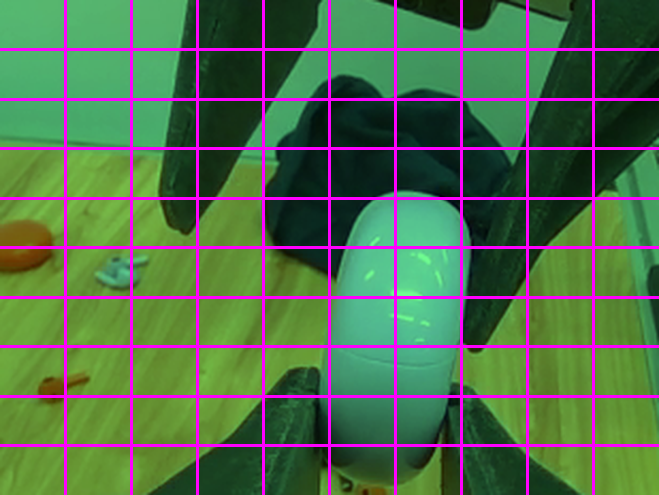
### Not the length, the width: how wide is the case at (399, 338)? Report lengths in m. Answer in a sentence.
A gripper closing on the case at (399, 338) needs an opening of about 0.019 meters.

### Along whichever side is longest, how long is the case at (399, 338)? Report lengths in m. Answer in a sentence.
The length of the case at (399, 338) is about 0.047 meters.

